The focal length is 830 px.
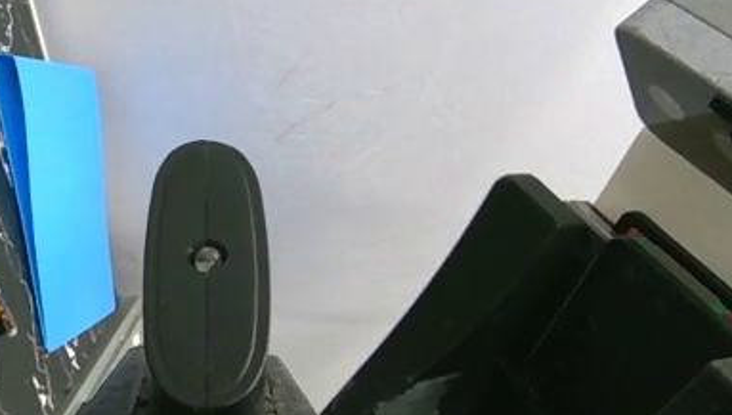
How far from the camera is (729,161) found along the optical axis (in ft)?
0.60

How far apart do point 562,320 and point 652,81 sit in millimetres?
59

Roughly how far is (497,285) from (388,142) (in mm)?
574

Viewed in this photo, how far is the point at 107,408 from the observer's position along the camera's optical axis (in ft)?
0.35

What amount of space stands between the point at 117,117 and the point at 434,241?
32.5 cm

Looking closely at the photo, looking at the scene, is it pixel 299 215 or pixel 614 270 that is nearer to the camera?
pixel 614 270

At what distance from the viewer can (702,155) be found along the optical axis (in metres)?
0.19

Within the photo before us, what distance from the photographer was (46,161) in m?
0.62

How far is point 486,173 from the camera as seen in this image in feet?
2.56

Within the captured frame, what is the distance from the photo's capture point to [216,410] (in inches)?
3.35

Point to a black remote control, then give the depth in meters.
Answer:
(207, 272), 0.092 meters

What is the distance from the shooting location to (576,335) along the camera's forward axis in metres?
0.21

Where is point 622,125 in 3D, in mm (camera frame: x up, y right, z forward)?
(69, 214, 761)

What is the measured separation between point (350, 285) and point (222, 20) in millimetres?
282

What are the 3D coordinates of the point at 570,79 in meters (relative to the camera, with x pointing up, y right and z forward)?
(0.107, 0.169, 0.749)

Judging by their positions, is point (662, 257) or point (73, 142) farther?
point (73, 142)

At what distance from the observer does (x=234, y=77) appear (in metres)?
0.76
